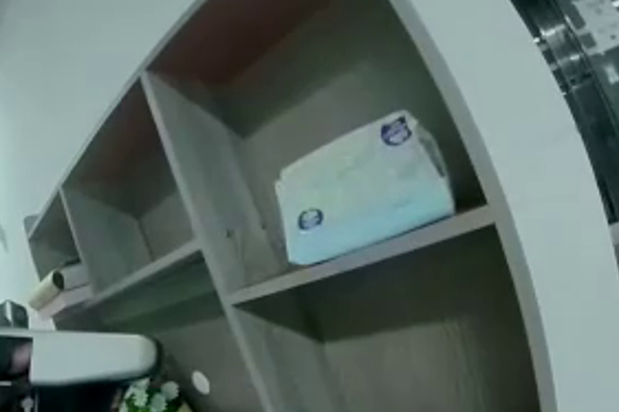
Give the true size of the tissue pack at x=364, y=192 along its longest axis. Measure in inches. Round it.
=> I'd guess 5 in.
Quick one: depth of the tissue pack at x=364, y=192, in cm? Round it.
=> That's 25 cm.
